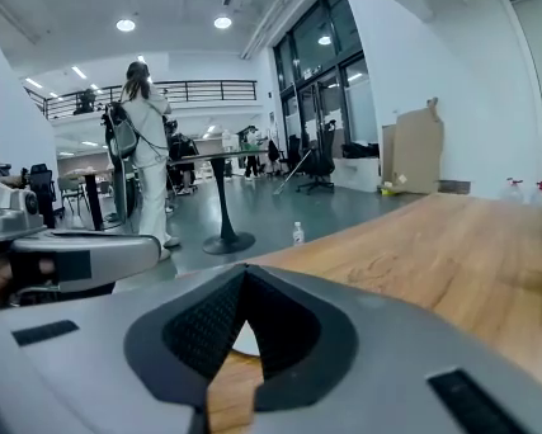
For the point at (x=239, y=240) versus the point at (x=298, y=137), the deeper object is the point at (x=298, y=137).
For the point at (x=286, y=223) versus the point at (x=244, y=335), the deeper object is the point at (x=286, y=223).
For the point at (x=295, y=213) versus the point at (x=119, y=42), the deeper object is the point at (x=119, y=42).
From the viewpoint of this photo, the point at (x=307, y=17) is 3.28m away.
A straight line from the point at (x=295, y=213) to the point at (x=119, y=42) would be 6.79m long.
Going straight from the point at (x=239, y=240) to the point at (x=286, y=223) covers 0.57m.
